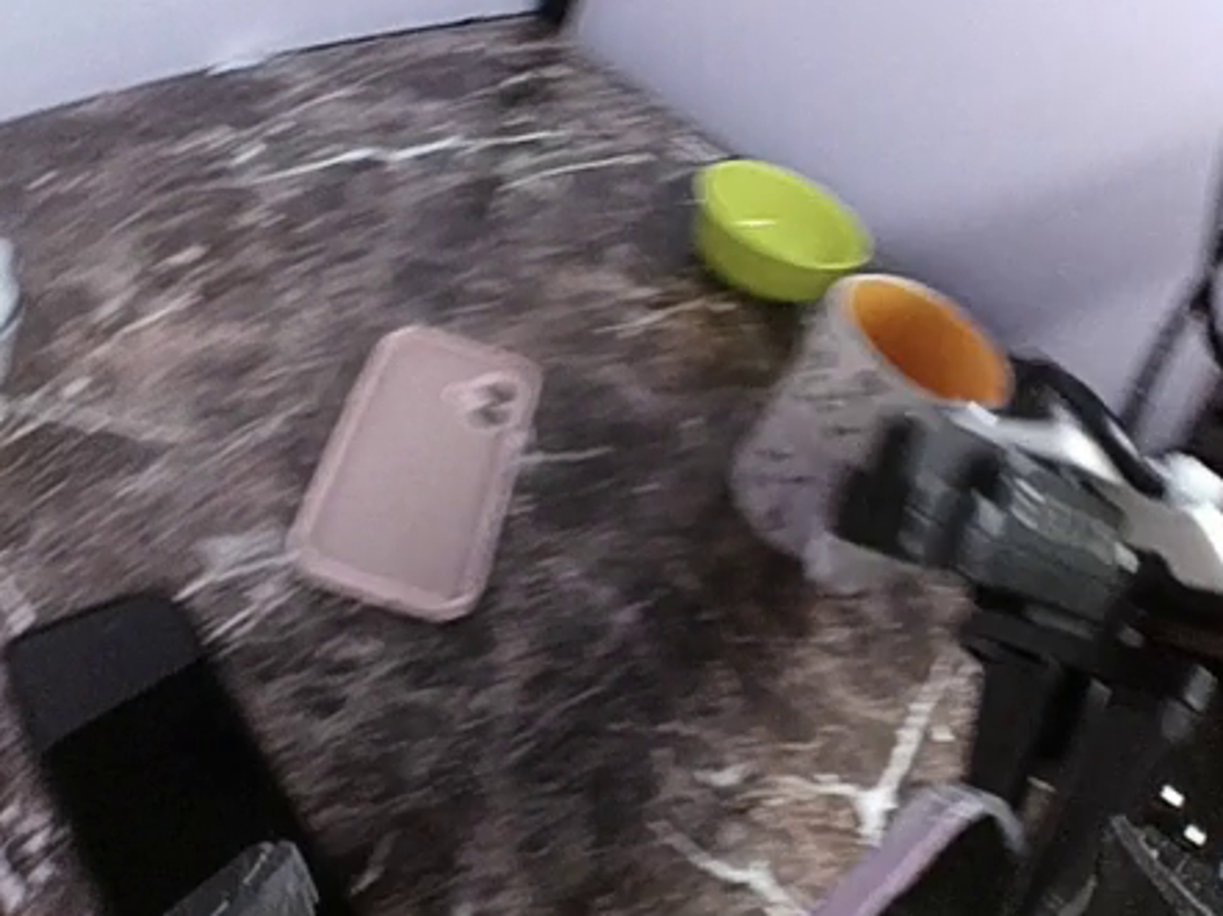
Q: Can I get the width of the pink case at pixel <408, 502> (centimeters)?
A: 8.1 centimeters
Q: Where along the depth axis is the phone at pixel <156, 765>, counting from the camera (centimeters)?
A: 26.1 centimeters
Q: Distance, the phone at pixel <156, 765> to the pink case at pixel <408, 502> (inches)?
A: 6.2 inches
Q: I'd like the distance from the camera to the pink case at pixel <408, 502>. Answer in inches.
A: 15.3 inches
